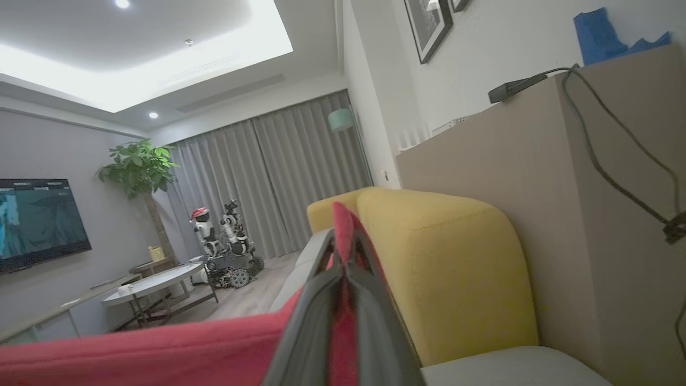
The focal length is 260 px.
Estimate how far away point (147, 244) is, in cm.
328.9
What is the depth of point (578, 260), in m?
0.503
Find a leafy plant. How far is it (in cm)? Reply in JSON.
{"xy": [139, 169], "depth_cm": 303.0}
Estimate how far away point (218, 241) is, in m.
3.730
